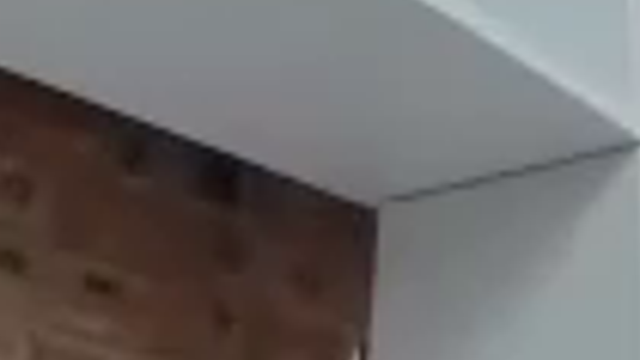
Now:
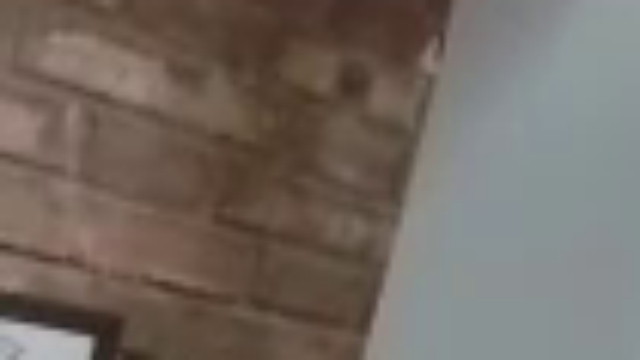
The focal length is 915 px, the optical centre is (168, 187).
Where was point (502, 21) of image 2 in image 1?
[425, 338]
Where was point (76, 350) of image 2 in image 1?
out of view
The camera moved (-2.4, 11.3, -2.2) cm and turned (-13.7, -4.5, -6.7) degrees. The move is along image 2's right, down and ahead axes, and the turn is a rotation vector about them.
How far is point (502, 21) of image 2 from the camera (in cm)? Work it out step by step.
Match in image 1: (425, 338)
Lens distortion: too large to triangulate
Depth ≈ 65.9 cm
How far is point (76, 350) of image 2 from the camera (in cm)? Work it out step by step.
Match in image 1: out of view, so can't triangulate
Depth ≈ 54.9 cm
